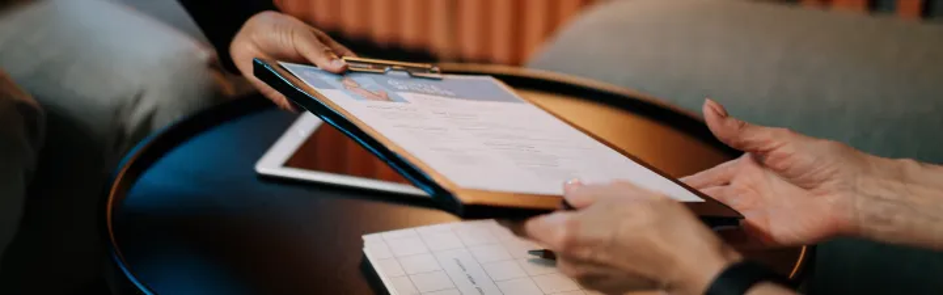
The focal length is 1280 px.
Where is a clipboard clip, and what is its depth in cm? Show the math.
Pixel: (392, 67)
Edge pixels: (342, 58), (442, 74)
Apparent size = √((442 − 342)² + (74 − 58)²) = 101 px
Real size ≈ 8.4 cm
Distance = focal length × real size / apparent size = 1280 × 8.4 / 101 = 106.5 cm
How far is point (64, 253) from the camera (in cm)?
136.4
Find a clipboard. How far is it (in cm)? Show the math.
Pixel: (422, 172)
Edge pixels: (253, 70), (736, 223)
Apparent size = √((736 − 253)² + (223 − 70)²) = 507 px
Real size ≈ 33.8 cm
Distance = focal length × real size / apparent size = 1280 × 33.8 / 507 = 85.3 cm
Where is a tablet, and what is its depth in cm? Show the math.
Pixel: (329, 160)
Edge pixels: (273, 144), (427, 194)
Apparent size = √((427 − 273)² + (194 − 144)²) = 162 px
Real size ≈ 14.4 cm
Distance = focal length × real size / apparent size = 1280 × 14.4 / 162 = 113.8 cm
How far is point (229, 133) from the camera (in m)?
1.198
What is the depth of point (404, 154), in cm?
84.8
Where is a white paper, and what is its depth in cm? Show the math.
Pixel: (482, 134)
Edge pixels: (282, 63), (702, 201)
Apparent size = √((702 − 282)² + (201 − 63)²) = 442 px
Real size ≈ 32.2 cm
Distance = focal length × real size / apparent size = 1280 × 32.2 / 442 = 93.2 cm
